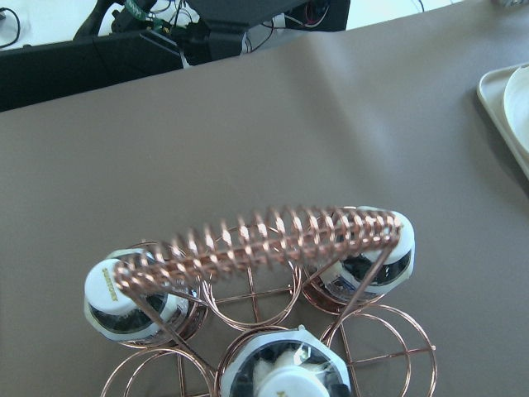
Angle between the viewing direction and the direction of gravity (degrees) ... 23
